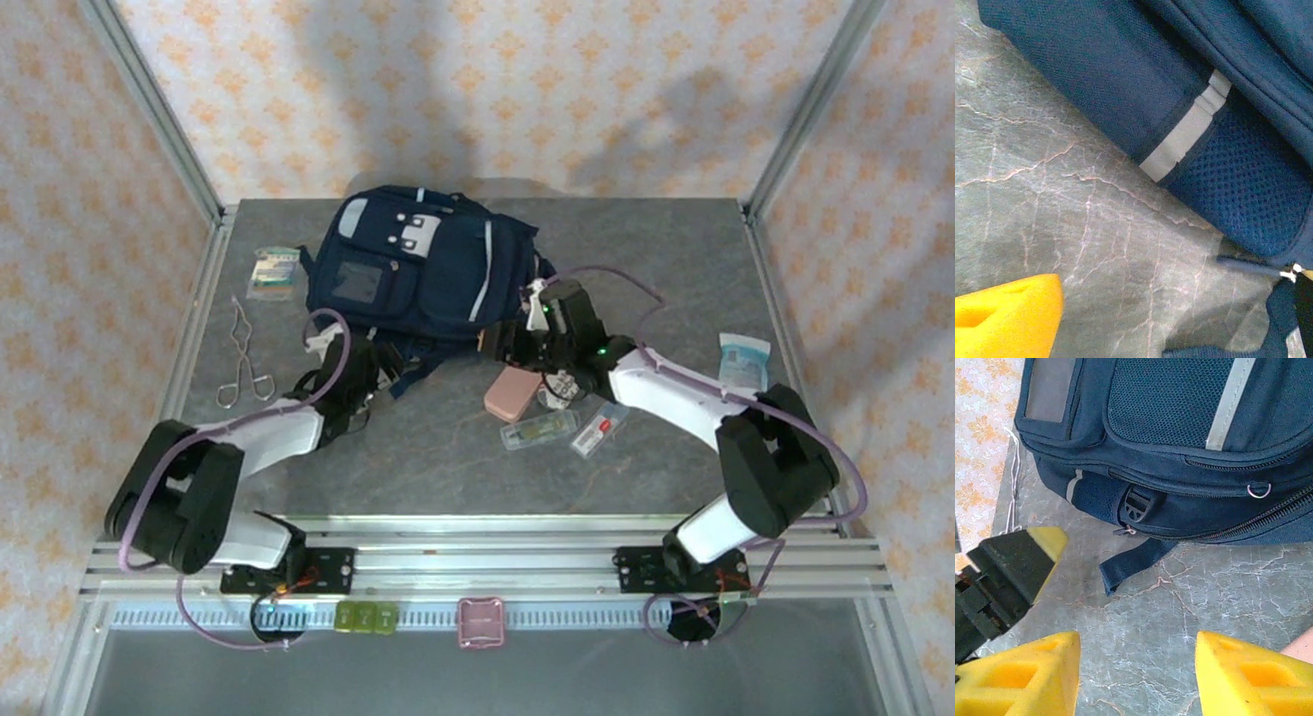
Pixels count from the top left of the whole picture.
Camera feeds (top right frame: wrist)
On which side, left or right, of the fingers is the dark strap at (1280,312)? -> right
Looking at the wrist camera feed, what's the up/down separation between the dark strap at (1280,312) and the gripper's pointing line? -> down 0.063 m
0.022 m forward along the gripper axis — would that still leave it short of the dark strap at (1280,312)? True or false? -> true
